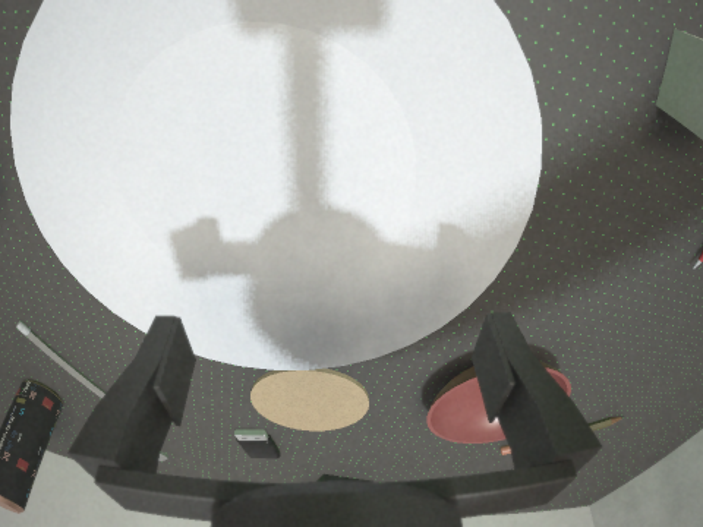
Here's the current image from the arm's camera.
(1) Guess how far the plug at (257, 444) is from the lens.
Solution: Approx. 0.375 metres
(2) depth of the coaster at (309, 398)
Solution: Approx. 0.327 metres
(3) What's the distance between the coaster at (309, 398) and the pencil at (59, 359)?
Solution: Approx. 0.224 metres
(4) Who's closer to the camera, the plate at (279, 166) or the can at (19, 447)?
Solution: The plate
